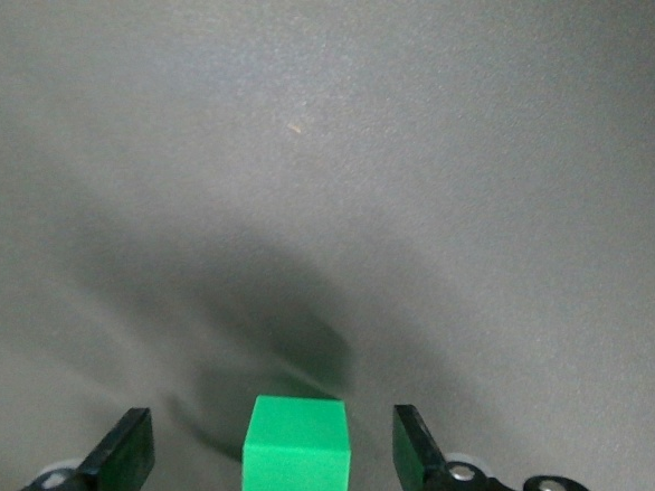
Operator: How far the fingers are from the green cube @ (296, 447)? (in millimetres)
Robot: 32
